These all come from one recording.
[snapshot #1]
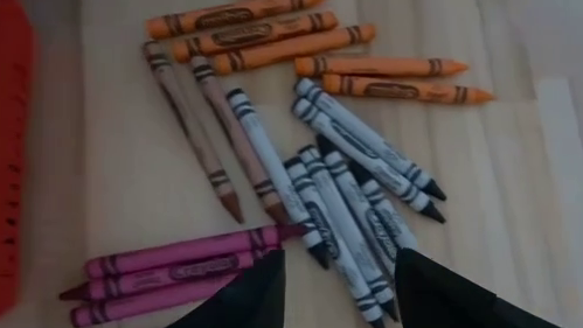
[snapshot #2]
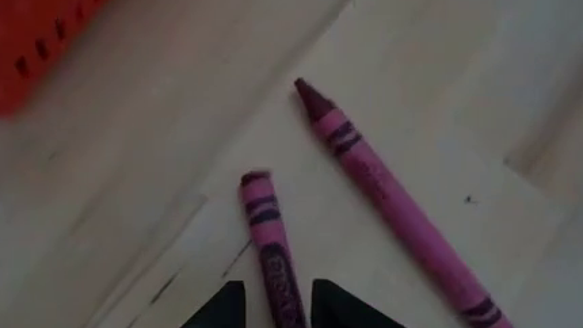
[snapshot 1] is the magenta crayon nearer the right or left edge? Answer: left
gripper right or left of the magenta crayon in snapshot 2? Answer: left
